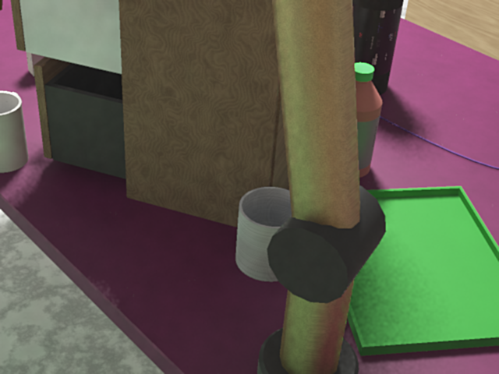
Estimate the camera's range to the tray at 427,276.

942 mm

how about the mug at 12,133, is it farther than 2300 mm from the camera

no

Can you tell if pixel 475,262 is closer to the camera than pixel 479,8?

yes

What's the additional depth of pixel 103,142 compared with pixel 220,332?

176 mm

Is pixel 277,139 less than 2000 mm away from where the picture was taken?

yes

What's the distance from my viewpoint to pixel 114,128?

1009 mm

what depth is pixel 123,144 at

1018 mm

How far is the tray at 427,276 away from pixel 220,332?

271 mm

